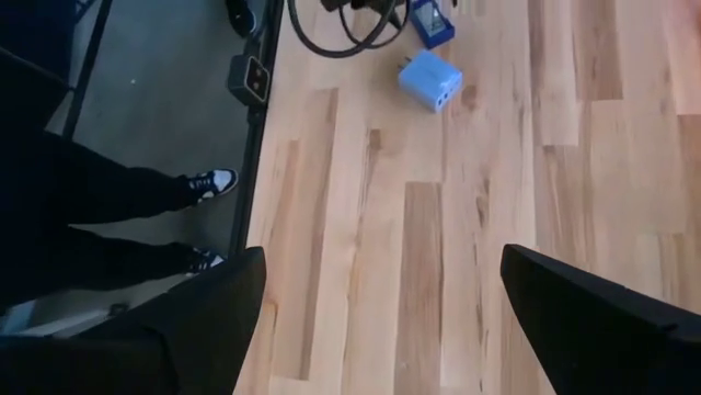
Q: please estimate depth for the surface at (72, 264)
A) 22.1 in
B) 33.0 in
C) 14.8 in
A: B)
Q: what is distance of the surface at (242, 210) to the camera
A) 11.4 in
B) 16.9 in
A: B)
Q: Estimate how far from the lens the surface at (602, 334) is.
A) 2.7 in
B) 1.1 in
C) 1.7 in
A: A)
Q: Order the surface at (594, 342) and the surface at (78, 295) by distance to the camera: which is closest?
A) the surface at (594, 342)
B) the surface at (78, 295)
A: A)
